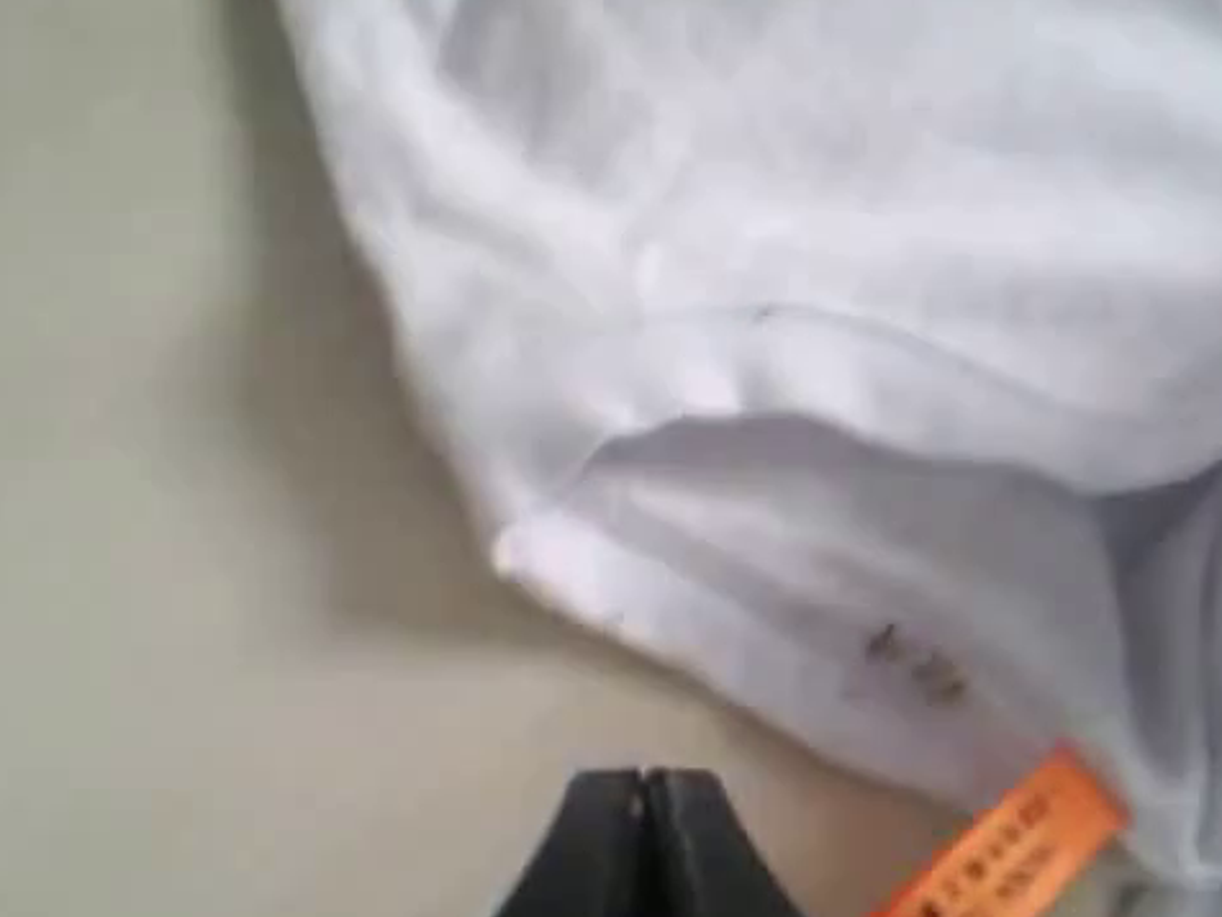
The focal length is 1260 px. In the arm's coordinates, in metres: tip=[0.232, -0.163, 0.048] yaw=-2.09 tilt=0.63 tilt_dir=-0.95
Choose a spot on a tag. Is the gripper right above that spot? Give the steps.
Tag: at (984, 887)
Where the gripper would land: (512, 838)
Error right in the image ≈ 0.055 m
Error up in the image ≈ -0.005 m
Image right, in the arm's axes = (cos(yaw), sin(yaw)) = (cos(-2.09), sin(-2.09)) = (-0.496, -0.868)
Image up, in the arm's axes = (-sin(yaw), cos(yaw)) = (0.868, -0.496)
Move = error right × image right + error up × image up = 0.055 × (-0.496, -0.868) + (-0.005) × (0.868, -0.496) = (-0.032, -0.045) m
Goal = tip + move = (0.232, -0.163) + (-0.032, -0.045) = (0.200, -0.208) m
Length of the move = √((-0.032)² + (-0.045)²) = 0.055 m
Lined up (within 0.02 m)? 0.055 ≥ 0.02, so no
